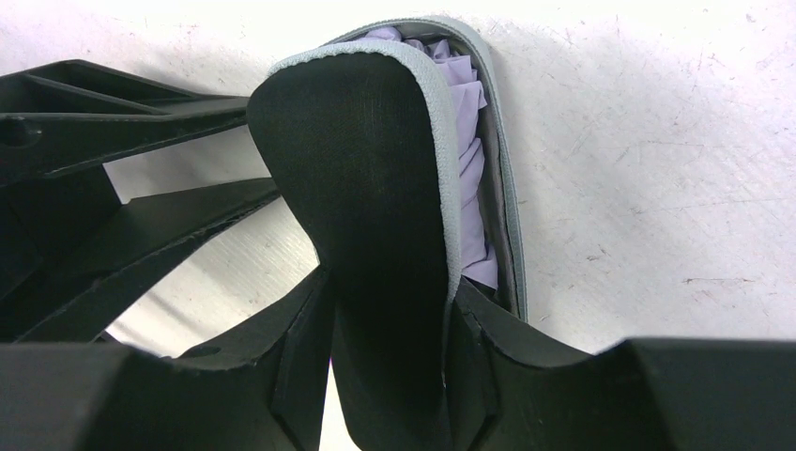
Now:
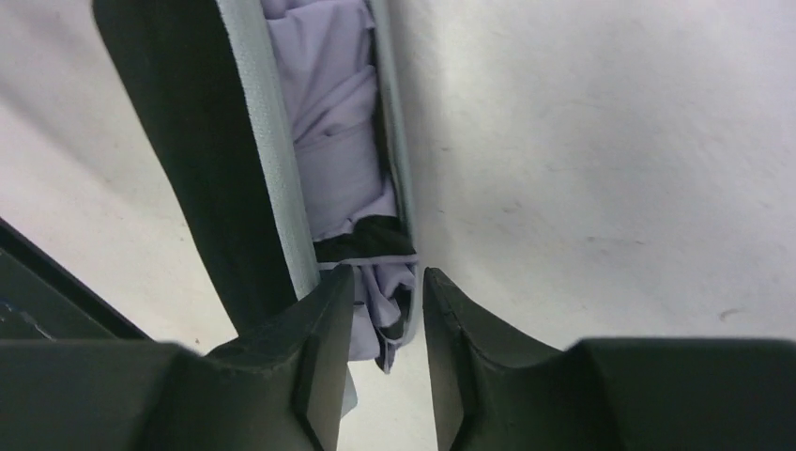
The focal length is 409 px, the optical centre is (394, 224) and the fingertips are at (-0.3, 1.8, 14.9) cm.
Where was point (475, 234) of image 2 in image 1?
[560, 286]
